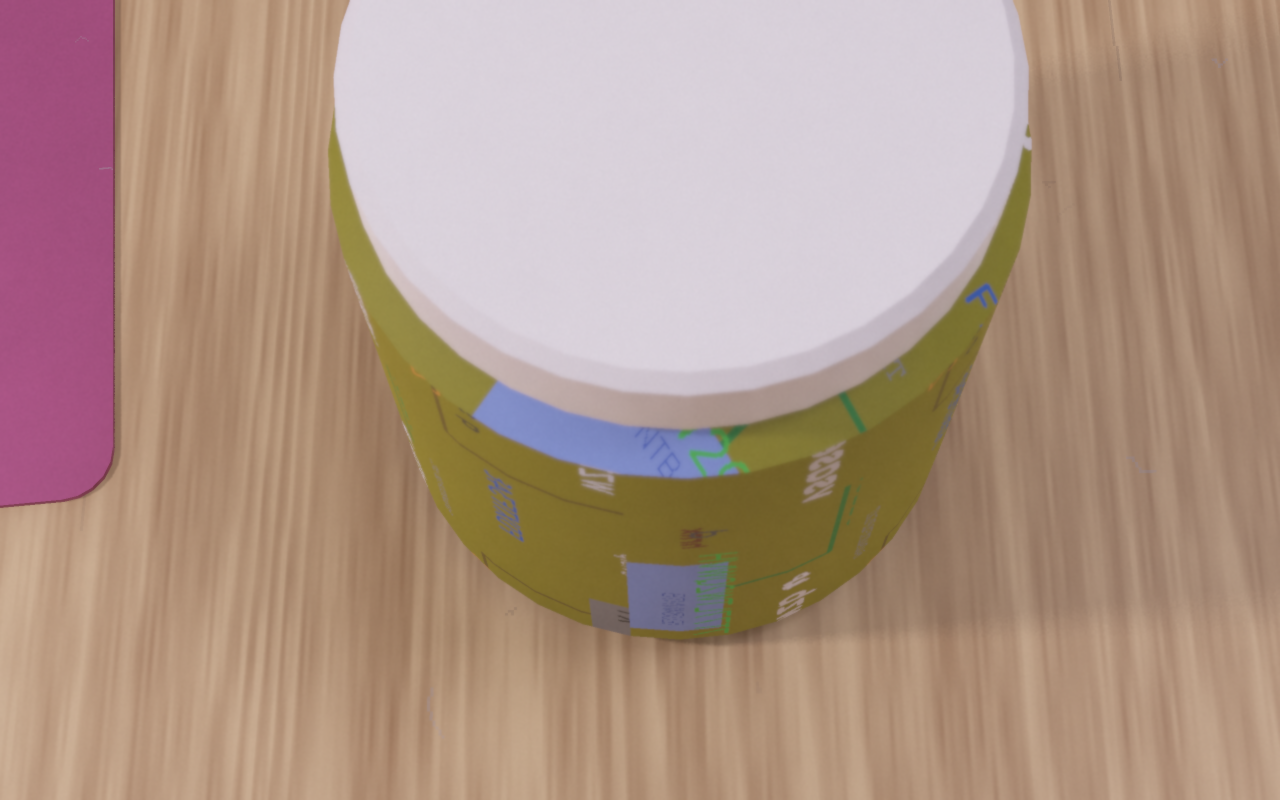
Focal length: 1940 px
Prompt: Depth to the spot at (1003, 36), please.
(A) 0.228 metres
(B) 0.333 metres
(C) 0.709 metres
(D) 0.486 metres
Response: (A) 0.228 metres

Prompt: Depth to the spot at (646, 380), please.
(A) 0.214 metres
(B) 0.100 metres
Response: (A) 0.214 metres

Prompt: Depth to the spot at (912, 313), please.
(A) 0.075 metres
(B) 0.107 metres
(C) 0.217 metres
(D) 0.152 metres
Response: (C) 0.217 metres

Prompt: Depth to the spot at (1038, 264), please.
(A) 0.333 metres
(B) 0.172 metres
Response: (A) 0.333 metres

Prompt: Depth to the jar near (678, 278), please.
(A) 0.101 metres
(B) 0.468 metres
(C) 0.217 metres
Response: (C) 0.217 metres

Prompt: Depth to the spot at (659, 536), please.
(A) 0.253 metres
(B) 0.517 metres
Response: (A) 0.253 metres

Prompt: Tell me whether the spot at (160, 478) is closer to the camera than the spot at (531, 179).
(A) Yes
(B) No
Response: (B) No

